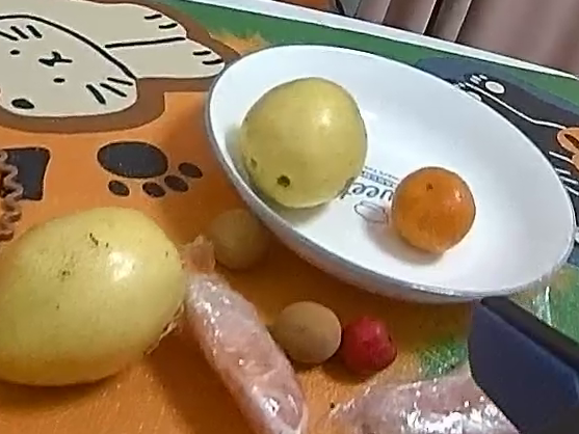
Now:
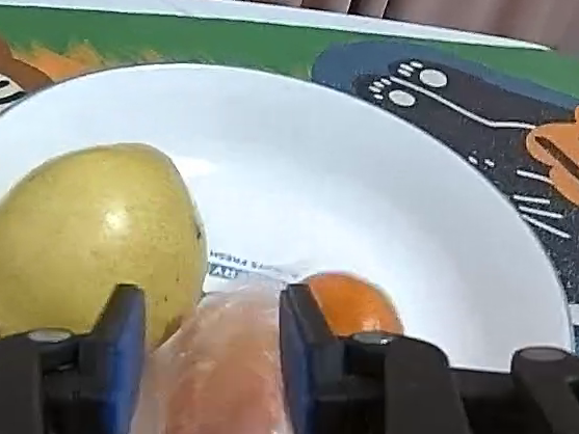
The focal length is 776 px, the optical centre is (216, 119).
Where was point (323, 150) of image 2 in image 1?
[425, 112]
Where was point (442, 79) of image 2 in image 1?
[500, 88]
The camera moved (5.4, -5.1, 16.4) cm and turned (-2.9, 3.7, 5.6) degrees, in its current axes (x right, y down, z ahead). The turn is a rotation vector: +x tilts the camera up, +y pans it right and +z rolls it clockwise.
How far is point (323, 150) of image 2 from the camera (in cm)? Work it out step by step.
In image 1: (425, 112)
Lens distortion: small
Corrected for the turn = (425, 112) rotated by (2.9, -3.7, -5.6) degrees = (369, 55)
Parallax in y = 55 - 150 = -95 px
Pixels from centre = 55 - 119 = -64 px
Depth = (focal length * move down - pixels from centre * move ahead) / parallax = (776 * (-5.1) - (-64) * 16.4) / (-95) = (-3957.6 - (-1049.6)) / (-95) = -2908 / (-95) = 30.6 cm
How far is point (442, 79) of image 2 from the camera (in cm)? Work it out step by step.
In image 1: (500, 88)
Lens distortion: too large to triangulate
Estimated depth: about 43.7 cm
